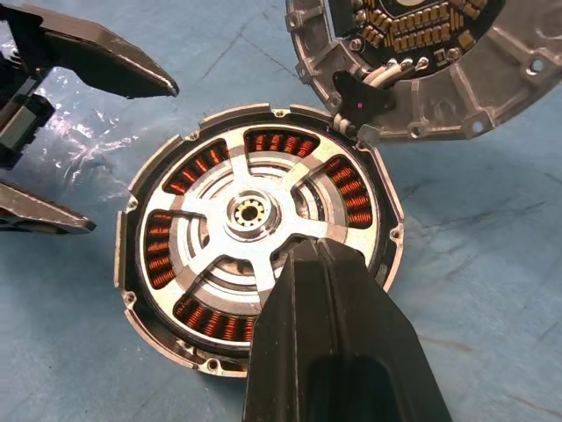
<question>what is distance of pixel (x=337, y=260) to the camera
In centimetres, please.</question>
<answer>I'd say 8.5 centimetres.</answer>
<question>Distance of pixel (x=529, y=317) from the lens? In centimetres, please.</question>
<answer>That's 11.1 centimetres.</answer>
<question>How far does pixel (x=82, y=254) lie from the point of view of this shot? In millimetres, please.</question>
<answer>I'd estimate 151 millimetres.</answer>
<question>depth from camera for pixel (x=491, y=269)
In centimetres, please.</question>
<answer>Approximately 12.0 centimetres.</answer>
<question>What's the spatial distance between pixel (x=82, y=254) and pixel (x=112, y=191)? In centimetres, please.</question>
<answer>I get 3.3 centimetres.</answer>
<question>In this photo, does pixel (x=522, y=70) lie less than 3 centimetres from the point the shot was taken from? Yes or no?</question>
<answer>No.</answer>
